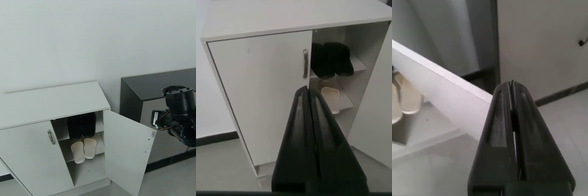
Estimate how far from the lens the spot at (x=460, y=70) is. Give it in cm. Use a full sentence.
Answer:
In this image, the depth of the spot at (x=460, y=70) is roughly 103.7cm.
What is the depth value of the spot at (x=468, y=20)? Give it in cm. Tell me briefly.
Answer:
The spot at (x=468, y=20) appears at a camera distance of 71.1cm.
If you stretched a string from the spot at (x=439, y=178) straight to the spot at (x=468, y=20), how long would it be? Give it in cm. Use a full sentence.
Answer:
The vector from the spot at (x=439, y=178) to the spot at (x=468, y=20) has a length of 77.3cm.
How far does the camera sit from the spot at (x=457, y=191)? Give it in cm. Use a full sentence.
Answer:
The distance from the camera to the spot at (x=457, y=191) comes out to 95.9cm.
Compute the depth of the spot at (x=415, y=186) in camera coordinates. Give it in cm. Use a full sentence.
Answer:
The distance between the lens and the spot at (x=415, y=186) is 98.3cm.
